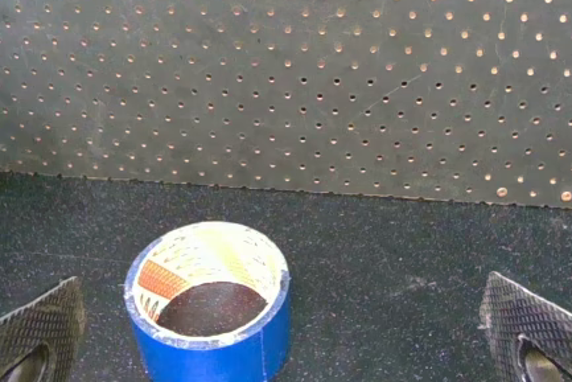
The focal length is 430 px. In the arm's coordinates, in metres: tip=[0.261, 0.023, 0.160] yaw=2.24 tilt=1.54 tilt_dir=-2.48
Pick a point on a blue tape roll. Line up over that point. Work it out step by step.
Blue tape roll: at (242, 354)
Where the gripper would land: below the image
Gap right in the image ≈ -0.023 m
Gap up in the image ≈ 0.064 m
Image right, in the arm's axes = (cos(yaw), sin(yaw)) = (cos(2.24), sin(2.24)) = (-0.620, 0.784)
Image up, in the arm's axes = (-sin(yaw), cos(yaw)) = (-0.784, -0.620)
Move = gap right × image right + gap up × image up = -0.023 × (-0.620, 0.784) + 0.064 × (-0.784, -0.620) = (-0.036, -0.058) m
Goal = tip + move = (0.261, 0.023) + (-0.036, -0.058) = (0.225, -0.035) m
Length of the move = √((-0.036)² + (-0.058)²) = 0.068 m
Lined up before moving (within 0.02 m)? 0.068 ≥ 0.02, so no
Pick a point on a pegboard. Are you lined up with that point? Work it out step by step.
Pegboard: at (439, 53)
Where the gripper would land: below the image
Gap right in the image ≈ 0.109 m
Gap up in the image ≈ 0.236 m
Image right, in the arm's axes = (cos(yaw), sin(yaw)) = (cos(2.24), sin(2.24)) = (-0.620, 0.784)
Image up, in the arm's axes = (-sin(yaw), cos(yaw)) = (-0.784, -0.620)
Move = gap right × image right + gap up × image up = 0.109 × (-0.620, 0.784) + 0.236 × (-0.784, -0.620) = (-0.253, -0.061) m
Goal = tip + move = (0.261, 0.023) + (-0.253, -0.061) = (0.008, -0.038) m
Length of the move = √((-0.253)² + (-0.061)²) = 0.260 m
Lined up (within 0.02 m)? 0.260 ≥ 0.02, so no
